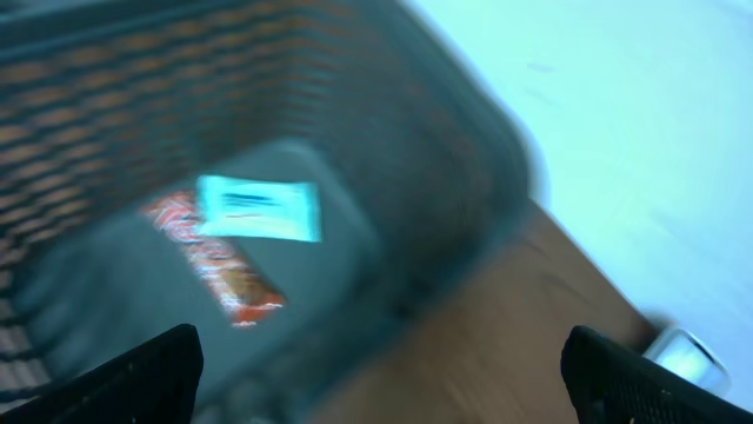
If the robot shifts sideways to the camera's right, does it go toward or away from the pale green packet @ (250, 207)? Away from.
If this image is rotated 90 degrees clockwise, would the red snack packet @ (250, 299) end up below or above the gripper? Above.
